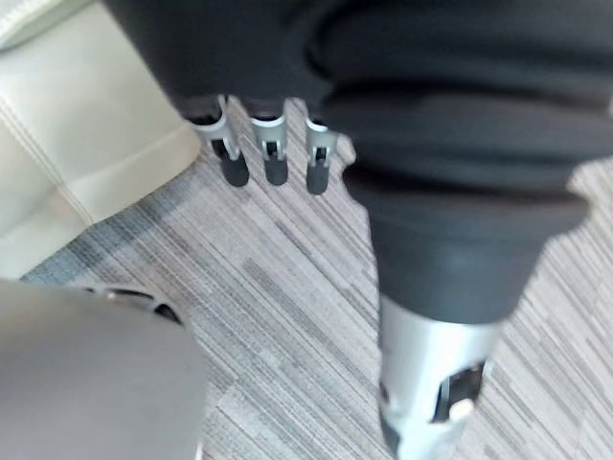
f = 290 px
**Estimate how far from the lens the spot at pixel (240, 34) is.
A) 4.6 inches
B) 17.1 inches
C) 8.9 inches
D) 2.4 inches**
D

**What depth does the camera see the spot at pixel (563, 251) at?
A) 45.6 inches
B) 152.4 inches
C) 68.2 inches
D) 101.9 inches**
A

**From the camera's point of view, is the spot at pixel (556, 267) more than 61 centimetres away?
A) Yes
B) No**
A

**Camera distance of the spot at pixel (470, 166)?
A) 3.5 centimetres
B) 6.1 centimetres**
B

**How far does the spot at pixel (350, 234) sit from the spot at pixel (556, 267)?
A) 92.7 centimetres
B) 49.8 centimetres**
A

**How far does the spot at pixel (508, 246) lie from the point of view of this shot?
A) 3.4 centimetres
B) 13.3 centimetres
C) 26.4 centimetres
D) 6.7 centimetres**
D

